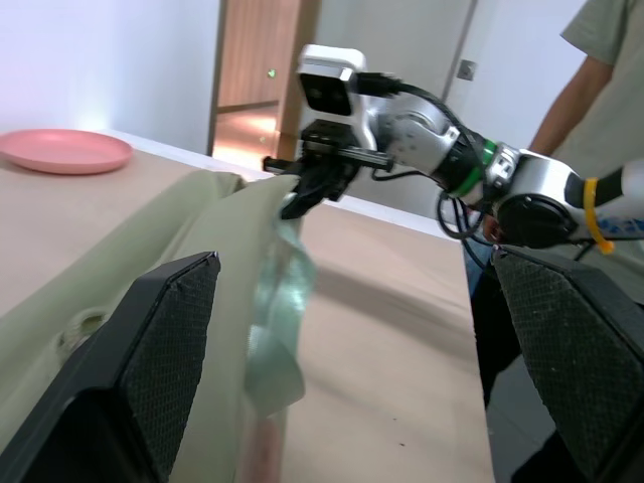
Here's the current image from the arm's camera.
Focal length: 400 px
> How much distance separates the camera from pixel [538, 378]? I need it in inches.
3.2
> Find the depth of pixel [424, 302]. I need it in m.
0.465
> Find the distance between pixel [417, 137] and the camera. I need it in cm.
34.0
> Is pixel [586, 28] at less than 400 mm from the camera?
nope
